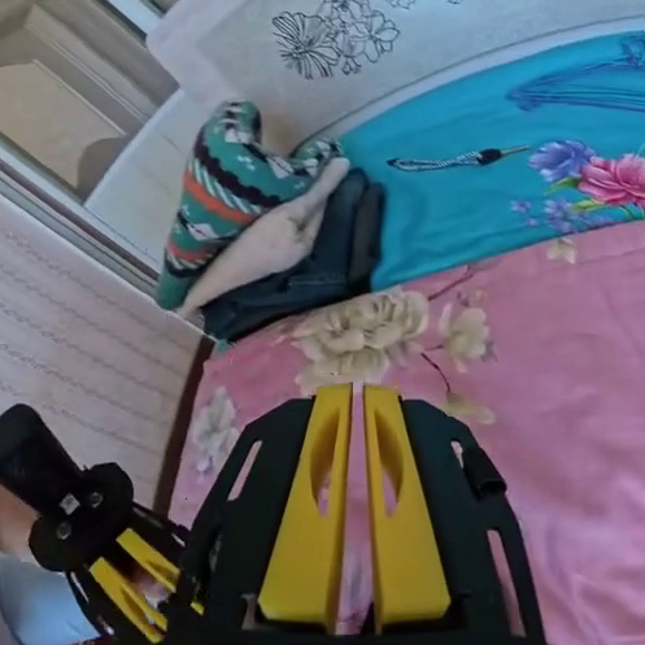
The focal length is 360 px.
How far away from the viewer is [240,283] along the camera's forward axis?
56.8 cm

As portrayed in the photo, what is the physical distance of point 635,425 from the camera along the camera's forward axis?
225 mm

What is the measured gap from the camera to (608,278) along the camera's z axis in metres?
0.310

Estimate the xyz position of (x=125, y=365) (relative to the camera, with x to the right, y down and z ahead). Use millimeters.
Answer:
(-901, 166, 1529)

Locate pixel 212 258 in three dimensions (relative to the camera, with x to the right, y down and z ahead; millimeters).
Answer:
(-177, -105, 577)

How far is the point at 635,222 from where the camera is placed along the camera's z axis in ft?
1.043

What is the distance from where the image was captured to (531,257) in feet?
1.271

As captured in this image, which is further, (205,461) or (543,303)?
(205,461)

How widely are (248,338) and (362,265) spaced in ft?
0.751

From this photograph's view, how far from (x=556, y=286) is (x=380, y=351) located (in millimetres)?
225

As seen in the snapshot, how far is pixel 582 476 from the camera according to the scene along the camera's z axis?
233mm

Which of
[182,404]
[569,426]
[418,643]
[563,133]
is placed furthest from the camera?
[182,404]

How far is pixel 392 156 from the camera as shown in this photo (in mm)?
690

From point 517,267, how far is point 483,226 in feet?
0.357

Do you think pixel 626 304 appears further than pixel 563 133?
No

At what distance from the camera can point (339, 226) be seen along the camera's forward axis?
576 millimetres

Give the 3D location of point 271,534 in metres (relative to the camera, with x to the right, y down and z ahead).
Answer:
(-0.011, 0.042, 0.066)

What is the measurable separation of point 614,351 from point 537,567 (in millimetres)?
208

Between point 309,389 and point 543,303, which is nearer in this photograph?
point 543,303

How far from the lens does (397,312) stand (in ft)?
1.568

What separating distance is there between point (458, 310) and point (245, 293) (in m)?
0.332

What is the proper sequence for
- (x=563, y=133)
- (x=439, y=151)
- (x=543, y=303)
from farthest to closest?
(x=439, y=151) → (x=563, y=133) → (x=543, y=303)

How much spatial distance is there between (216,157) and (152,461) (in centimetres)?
148.4
